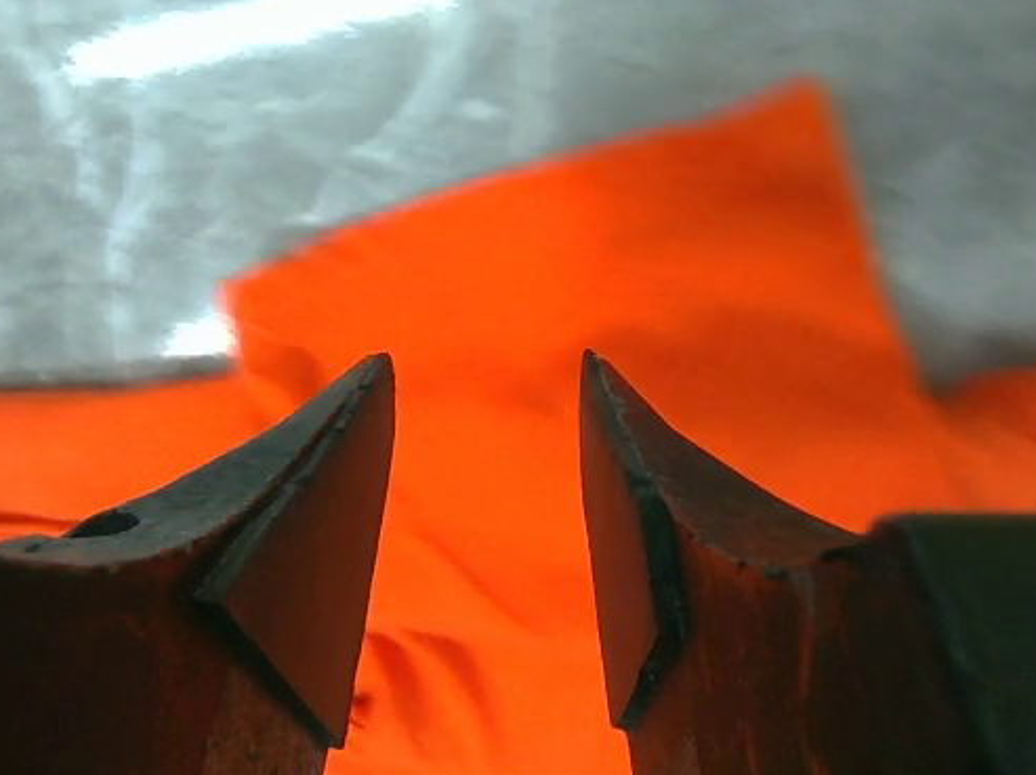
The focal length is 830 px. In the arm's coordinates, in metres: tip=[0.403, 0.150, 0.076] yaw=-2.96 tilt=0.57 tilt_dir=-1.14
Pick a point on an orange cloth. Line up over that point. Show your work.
Orange cloth: at (698, 253)
Spot straight below the gripper: (531, 271)
Offset right in the image ≈ 0.041 m
Offset up in the image ≈ 0.007 m
Image right, in the arm's axes = (cos(yaw), sin(yaw)) = (cos(-2.96), sin(-2.96)) = (-0.984, -0.181)
Image up, in the arm's axes = (-sin(yaw), cos(yaw)) = (0.181, -0.984)
Move = offset right · image right + offset up · image up = 0.041 · (-0.984, -0.181) + 0.007 · (0.181, -0.984) = (-0.039, -0.014) m
New position = tip + move = (0.403, 0.150) + (-0.039, -0.014) = (0.364, 0.136) m
Length of the move = √((-0.039)² + (-0.014)²) = 0.041 m
Lined up to begin with (within 0.02 m)? 0.041 ≥ 0.02, so no
